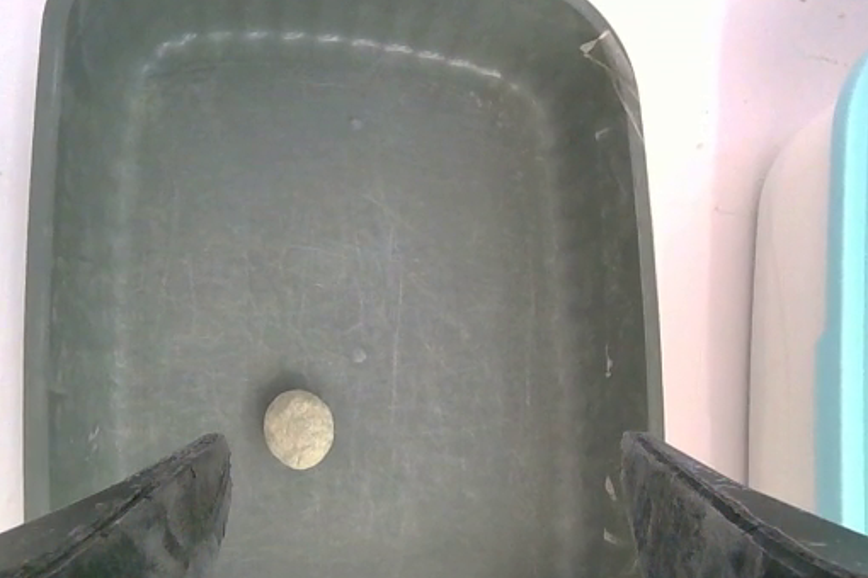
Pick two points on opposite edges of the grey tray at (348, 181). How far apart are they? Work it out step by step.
Real size ≈ 25.6 cm
Edges: (26, 368), (657, 368)
Size in the image = 657 - 26 = 631 px
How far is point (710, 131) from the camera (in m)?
0.398
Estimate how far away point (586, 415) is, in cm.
34.3
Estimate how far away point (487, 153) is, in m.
0.354
